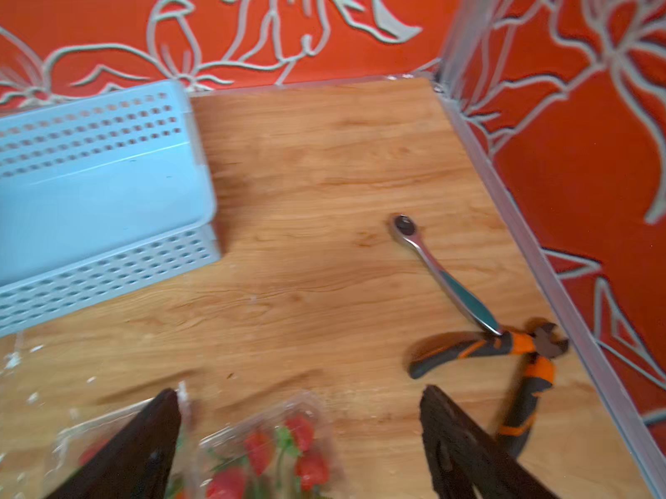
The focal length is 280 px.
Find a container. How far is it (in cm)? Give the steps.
Pixel: (255, 460)
Endpoints: (198, 445), (334, 445)
Size in pixels = 334 − 198 = 136 px
True size ≈ 11.4 cm
Distance from the camera = focal length × true size / size in pixels = 280 × 11.4 / 136 = 23.5 cm
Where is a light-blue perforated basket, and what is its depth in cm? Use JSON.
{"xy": [64, 200], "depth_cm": 35.7}
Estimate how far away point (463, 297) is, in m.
0.284
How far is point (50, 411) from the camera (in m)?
0.250
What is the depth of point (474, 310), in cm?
27.7
